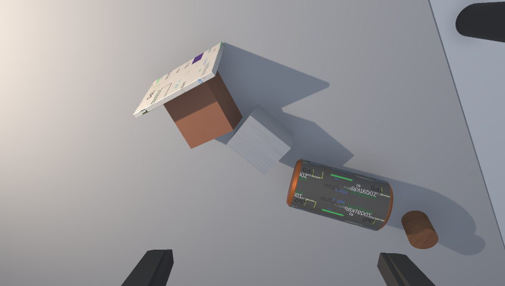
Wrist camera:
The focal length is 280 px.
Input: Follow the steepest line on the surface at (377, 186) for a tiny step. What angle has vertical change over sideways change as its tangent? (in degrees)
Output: 74
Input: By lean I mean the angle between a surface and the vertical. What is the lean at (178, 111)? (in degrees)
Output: 90
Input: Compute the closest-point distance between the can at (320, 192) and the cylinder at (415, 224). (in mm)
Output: 46
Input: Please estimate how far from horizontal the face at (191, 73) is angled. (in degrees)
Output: 72
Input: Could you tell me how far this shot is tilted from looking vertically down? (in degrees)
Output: 27
